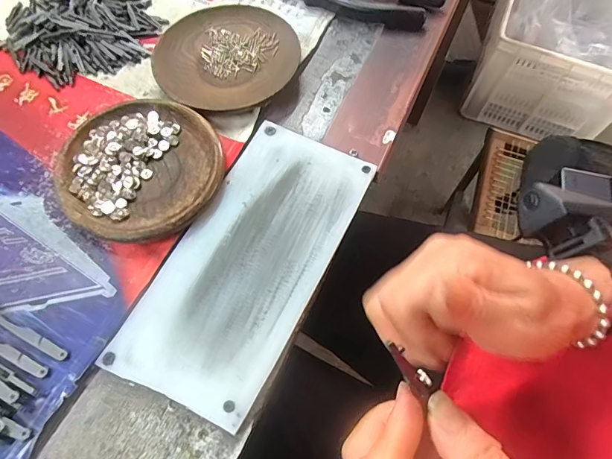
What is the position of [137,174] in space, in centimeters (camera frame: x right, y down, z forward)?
(-11.9, -3.9, 29.6)

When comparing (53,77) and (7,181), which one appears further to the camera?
(53,77)

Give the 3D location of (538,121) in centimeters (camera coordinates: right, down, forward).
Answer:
(60.7, -28.1, 109.3)

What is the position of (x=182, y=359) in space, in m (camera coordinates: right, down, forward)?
(-0.072, 0.076, 0.244)

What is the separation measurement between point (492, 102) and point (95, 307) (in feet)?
3.617

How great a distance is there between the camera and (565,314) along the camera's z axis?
20.6cm

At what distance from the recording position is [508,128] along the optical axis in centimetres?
114.3

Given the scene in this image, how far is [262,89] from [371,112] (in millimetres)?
89

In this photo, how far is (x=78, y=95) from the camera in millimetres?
339

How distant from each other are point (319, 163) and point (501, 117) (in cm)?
99.8

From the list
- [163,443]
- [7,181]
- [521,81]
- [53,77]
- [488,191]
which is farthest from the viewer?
[521,81]

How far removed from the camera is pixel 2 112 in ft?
1.082

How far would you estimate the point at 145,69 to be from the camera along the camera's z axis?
13.84 inches

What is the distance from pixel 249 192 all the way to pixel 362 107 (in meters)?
0.122

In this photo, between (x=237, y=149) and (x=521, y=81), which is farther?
(x=521, y=81)

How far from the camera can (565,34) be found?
3.214 ft

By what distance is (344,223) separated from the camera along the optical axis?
11.20 inches

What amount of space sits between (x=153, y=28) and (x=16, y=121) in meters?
0.137

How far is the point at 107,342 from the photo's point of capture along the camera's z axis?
25.0cm

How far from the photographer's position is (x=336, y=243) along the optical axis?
10.98 inches

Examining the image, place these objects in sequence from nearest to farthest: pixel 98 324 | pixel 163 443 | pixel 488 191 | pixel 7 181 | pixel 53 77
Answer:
pixel 163 443 < pixel 98 324 < pixel 7 181 < pixel 53 77 < pixel 488 191

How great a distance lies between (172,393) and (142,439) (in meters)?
0.029

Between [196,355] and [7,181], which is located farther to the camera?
[7,181]
